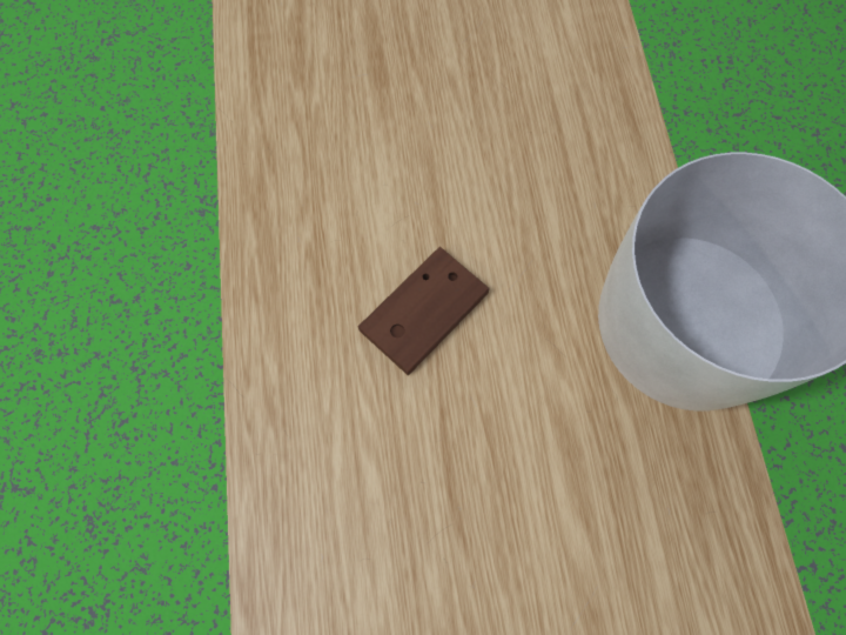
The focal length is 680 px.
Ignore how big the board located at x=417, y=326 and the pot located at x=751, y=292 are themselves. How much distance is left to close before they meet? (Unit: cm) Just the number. 6.5
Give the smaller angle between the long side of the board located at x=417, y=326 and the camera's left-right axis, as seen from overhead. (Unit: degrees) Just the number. 47
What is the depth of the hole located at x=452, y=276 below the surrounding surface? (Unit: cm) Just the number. 0.5
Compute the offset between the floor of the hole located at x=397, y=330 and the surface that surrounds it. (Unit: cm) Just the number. 0.3
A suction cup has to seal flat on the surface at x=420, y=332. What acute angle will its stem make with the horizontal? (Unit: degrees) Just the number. 90
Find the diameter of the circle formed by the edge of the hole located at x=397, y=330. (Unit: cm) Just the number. 0.8
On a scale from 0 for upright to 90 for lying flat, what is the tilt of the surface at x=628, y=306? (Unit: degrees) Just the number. 1
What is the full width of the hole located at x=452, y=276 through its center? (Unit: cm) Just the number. 0.6
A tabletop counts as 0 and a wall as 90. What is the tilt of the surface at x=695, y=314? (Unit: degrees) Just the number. 0
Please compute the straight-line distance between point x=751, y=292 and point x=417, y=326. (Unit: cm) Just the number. 20.2
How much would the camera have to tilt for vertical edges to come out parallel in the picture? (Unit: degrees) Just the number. 70
